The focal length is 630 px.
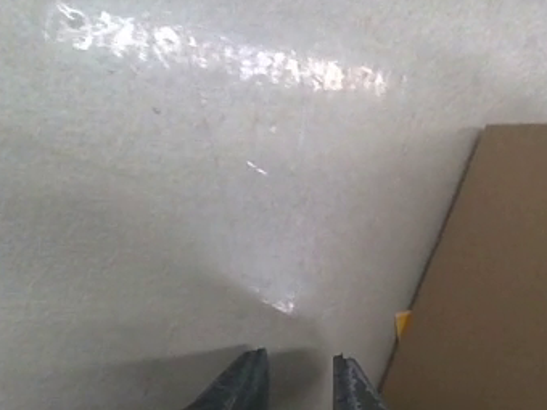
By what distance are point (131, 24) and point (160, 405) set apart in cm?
8.3

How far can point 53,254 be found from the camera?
132 mm

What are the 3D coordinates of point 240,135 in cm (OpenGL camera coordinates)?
(-0.7, 1.5, -14.3)

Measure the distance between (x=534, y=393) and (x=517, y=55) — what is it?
0.308ft

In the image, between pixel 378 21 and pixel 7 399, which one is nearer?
pixel 7 399

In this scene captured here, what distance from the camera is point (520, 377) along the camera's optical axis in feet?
0.396

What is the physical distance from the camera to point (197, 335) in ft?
0.474

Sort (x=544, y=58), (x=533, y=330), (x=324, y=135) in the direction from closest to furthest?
(x=533, y=330) → (x=324, y=135) → (x=544, y=58)

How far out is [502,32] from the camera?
165mm

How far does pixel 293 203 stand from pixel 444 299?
0.044 metres

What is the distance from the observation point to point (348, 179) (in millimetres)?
154

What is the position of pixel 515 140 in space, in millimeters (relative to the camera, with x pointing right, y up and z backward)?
(58, 16, -149)

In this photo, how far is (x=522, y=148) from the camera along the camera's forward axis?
0.146 meters

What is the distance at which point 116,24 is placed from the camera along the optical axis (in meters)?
0.132

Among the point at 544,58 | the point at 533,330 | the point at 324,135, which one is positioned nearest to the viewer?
the point at 533,330

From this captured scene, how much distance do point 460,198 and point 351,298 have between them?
39 millimetres

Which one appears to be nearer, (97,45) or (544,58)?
(97,45)

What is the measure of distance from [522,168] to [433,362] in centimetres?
5.1

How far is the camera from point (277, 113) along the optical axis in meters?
0.146

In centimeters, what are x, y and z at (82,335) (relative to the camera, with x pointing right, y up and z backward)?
(-4.0, -2.8, -13.6)

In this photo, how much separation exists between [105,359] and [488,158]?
103 millimetres

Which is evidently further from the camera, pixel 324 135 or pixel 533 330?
pixel 324 135

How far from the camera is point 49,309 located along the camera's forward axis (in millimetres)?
133
